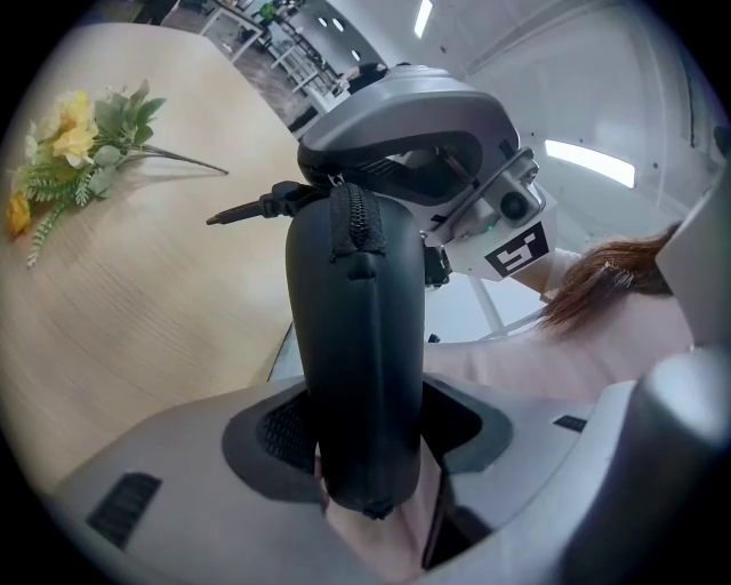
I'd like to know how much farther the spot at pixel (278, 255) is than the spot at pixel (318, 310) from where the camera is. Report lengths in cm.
22.2
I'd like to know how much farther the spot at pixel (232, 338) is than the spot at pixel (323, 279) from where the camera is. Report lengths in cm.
11.5
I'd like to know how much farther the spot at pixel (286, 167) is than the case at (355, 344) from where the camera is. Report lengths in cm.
31.6
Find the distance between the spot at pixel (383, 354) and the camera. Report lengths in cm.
6.4
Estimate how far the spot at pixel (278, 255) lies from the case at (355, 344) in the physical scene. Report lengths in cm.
28.6
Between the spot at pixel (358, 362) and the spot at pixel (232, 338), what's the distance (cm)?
20.2
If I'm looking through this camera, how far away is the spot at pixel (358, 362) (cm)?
6.5
